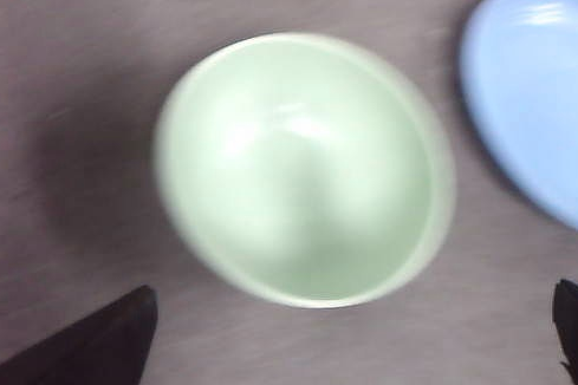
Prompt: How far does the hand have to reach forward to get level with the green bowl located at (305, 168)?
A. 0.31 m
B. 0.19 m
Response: B.

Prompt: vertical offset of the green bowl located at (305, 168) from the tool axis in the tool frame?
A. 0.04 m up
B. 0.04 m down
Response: B.

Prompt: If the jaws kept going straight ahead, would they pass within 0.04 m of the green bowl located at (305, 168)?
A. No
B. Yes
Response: A.

